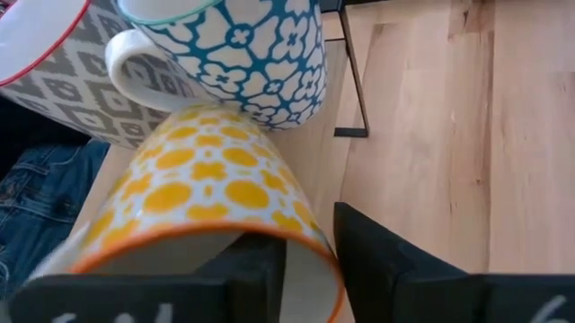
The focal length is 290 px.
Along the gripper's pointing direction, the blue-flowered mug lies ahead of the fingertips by 3.8 centimeters.
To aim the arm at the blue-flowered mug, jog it 2.8 centimeters to the left and 6.0 centimeters up.
